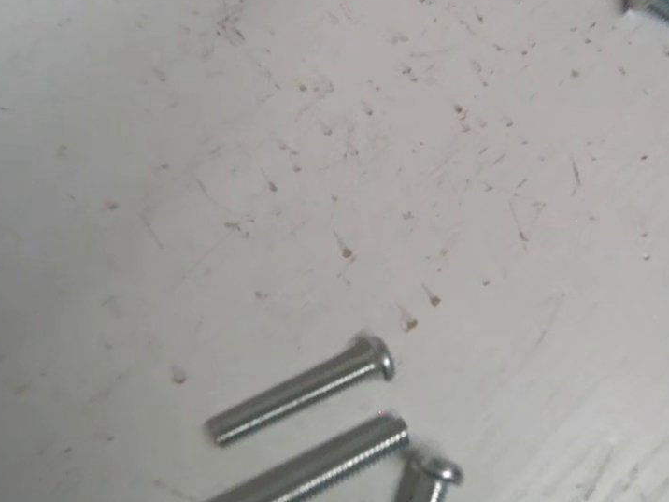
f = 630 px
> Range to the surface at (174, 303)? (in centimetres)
11.6 cm
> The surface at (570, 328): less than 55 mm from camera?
No
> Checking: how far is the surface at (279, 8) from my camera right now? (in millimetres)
134 mm
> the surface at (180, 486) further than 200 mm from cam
No
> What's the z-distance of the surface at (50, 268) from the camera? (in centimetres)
11.6 cm
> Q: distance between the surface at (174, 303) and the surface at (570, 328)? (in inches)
3.0 in
